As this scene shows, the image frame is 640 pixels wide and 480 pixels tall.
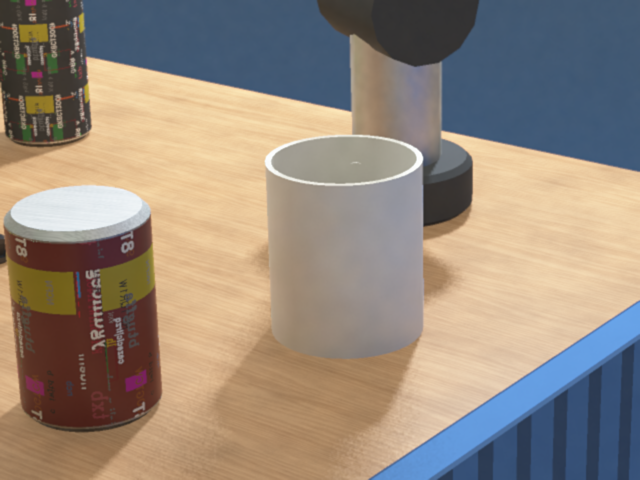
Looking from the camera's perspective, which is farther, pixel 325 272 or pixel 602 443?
pixel 325 272

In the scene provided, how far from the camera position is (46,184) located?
126.9 centimetres

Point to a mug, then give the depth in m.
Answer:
(345,245), 0.962 m

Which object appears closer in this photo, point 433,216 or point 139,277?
point 139,277

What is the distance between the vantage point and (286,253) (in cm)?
97.9

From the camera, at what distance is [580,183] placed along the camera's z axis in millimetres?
1242

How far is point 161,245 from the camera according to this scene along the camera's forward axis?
45.40 inches

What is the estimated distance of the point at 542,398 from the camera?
27.40 inches

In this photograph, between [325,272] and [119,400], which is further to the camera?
[325,272]

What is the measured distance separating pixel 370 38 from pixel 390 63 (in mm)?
27

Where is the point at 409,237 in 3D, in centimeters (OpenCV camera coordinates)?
(4.9, -0.1, 97.9)

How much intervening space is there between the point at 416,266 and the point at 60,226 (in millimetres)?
215

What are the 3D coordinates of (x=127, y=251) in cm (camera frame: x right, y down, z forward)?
(-9.5, 0.6, 88.5)

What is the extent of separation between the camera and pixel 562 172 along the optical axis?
4.149ft

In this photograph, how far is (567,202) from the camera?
3.962ft

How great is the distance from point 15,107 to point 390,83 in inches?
13.01

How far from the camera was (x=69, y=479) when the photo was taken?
86.7 cm

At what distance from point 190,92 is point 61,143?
0.161 m
